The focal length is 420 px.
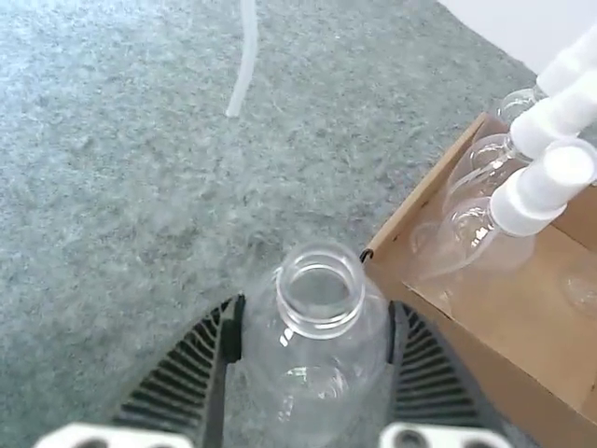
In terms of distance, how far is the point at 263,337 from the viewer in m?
0.123

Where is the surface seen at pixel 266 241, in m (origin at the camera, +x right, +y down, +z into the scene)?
(-0.027, 0.011, 0.276)

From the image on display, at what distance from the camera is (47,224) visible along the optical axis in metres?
0.257

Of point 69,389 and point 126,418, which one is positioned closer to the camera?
point 126,418

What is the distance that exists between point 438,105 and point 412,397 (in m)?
0.343

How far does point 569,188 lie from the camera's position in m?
0.139

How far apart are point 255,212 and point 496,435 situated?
0.731ft

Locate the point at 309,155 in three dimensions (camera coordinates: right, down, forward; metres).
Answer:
(0.002, -0.053, 0.321)

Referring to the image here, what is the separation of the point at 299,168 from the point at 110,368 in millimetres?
177

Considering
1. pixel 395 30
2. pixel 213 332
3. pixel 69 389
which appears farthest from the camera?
pixel 395 30

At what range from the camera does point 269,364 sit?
12.6 cm

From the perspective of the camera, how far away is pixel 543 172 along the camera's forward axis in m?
0.141

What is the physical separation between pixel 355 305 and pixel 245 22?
0.364 metres

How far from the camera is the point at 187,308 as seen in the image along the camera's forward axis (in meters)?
0.242

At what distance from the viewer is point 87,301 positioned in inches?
9.26

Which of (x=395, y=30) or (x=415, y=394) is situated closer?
(x=415, y=394)

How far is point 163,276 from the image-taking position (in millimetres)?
250

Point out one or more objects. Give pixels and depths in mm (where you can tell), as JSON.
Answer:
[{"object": "clear open-necked bottle", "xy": [319, 346]}, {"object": "box", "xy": [522, 308], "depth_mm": 279}]
